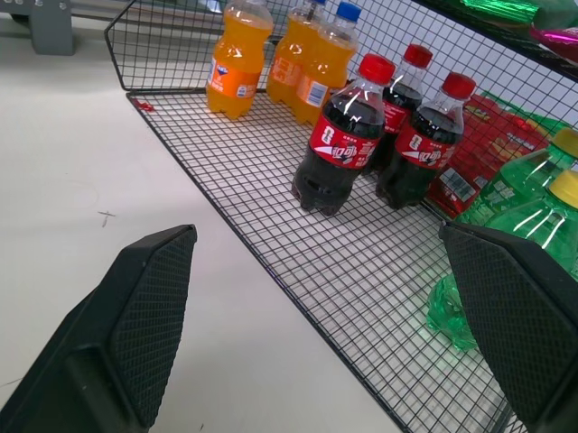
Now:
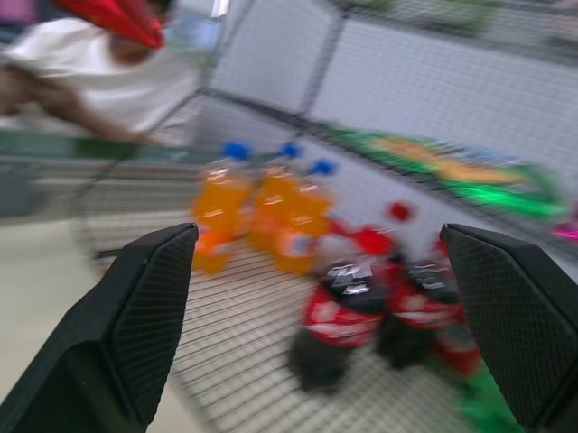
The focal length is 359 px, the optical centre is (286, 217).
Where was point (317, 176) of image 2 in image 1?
[338, 22]
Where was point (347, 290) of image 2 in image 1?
[347, 115]
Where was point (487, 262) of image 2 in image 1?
on the gripper
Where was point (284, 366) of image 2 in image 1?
[293, 190]
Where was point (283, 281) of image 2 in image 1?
[301, 130]
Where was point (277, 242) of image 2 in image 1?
[297, 91]
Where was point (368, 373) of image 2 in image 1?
[367, 205]
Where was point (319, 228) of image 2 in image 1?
[337, 78]
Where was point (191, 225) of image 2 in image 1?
on the gripper
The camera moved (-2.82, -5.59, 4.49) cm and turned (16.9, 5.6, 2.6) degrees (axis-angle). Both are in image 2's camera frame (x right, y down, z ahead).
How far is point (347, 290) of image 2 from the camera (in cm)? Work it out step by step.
Match in image 1: (347, 115)
Lens distortion: small
Without the rotation = (347, 115) rotated by (-16.9, -5.6, -2.6) degrees = (307, 222)
Disparity in y = 222 − 290 = -68 px
Pixels from centre = 222 − 217 = 5 px
Depth = (focal length × move down − pixels from centre × move ahead) / disparity = (359 × (-5.59) − 5 × 4.49) / (-68) = (-2006.81 − 22.45) / (-68) = -2029.26 / (-68) = 29.8 cm
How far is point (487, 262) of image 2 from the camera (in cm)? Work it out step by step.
Match in image 1: it moves with the camera, so can't triangulate
Depth ≈ 8.0 cm
